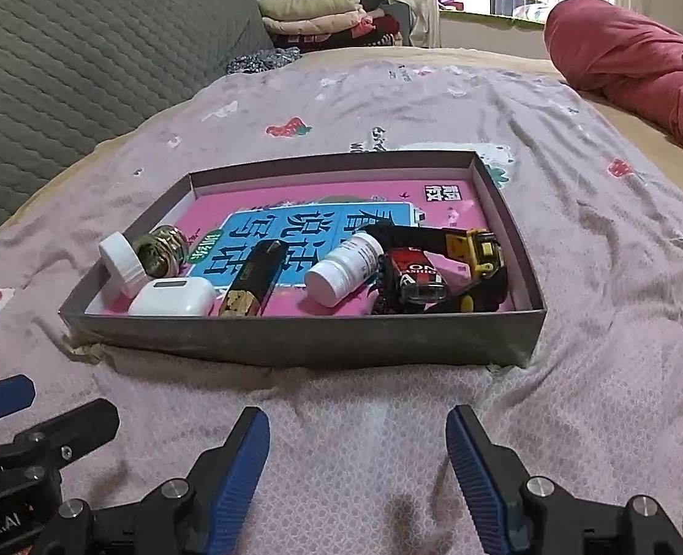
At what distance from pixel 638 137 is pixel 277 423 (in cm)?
78.4

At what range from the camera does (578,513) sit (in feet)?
0.180

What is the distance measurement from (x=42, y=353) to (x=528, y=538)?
31.5cm

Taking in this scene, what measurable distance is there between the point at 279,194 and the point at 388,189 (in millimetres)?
106

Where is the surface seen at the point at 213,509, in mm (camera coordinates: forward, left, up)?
(67, 29, -49)

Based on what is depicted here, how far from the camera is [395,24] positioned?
204.3 cm

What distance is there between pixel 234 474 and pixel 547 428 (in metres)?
0.134

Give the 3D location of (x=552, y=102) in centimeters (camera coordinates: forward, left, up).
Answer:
(59.7, -40.4, 35.6)

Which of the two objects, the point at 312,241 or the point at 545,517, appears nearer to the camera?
the point at 545,517

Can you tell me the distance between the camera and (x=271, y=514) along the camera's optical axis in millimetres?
138

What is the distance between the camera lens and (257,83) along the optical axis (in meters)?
0.876

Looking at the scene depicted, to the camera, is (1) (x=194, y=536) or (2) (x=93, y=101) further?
(2) (x=93, y=101)

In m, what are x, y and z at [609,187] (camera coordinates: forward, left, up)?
(0.334, -0.296, 0.109)

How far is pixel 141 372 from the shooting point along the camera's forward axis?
209 millimetres

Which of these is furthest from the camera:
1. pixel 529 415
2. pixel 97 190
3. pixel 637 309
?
pixel 97 190

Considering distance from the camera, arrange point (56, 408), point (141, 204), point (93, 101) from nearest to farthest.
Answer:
point (56, 408) < point (141, 204) < point (93, 101)

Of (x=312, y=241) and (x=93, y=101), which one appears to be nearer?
(x=312, y=241)

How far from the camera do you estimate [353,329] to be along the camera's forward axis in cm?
17.4

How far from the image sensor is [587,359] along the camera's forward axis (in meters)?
0.165

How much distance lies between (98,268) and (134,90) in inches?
34.36

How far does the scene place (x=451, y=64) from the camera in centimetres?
106.2

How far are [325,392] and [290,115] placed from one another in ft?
1.787

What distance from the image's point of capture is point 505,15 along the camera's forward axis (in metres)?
2.573
